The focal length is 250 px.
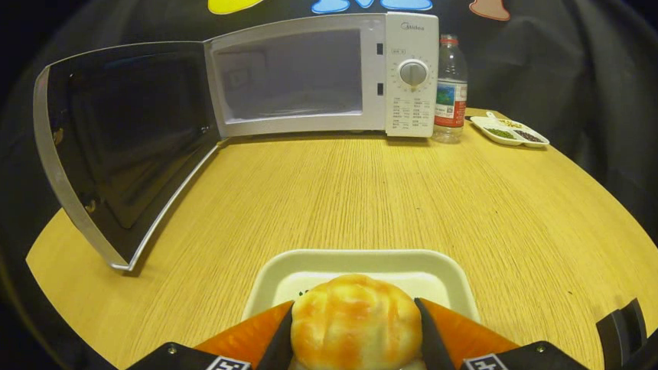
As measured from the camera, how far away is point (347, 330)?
0.308 feet

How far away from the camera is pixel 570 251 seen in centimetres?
15.4

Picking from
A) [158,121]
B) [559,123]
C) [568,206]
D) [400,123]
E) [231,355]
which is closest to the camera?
[231,355]

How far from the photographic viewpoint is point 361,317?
9.9cm

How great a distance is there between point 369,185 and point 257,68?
309 mm

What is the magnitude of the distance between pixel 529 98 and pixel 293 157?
73.0cm

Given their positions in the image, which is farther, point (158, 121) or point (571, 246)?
point (158, 121)

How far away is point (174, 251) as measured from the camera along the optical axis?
0.23m

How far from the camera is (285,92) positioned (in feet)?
1.39

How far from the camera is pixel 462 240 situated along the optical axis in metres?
0.20

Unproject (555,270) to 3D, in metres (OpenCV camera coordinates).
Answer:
(0.201, 0.083, 0.143)

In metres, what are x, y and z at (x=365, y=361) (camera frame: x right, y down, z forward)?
(0.014, 0.091, 0.085)

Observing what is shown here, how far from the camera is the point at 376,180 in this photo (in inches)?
12.12

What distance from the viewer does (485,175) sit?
0.974 ft

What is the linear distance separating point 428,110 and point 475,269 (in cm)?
28.6

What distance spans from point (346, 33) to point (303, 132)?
0.23 metres

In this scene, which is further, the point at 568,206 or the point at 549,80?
the point at 549,80

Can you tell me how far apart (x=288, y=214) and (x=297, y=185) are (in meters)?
0.06

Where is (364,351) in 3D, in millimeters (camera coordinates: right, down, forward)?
(14, 85, 88)

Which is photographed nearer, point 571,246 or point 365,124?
point 571,246

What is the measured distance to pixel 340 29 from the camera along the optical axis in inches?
12.06

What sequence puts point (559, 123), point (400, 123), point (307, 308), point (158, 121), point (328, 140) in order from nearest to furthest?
point (307, 308) < point (158, 121) < point (400, 123) < point (328, 140) < point (559, 123)

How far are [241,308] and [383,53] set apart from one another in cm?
38.8
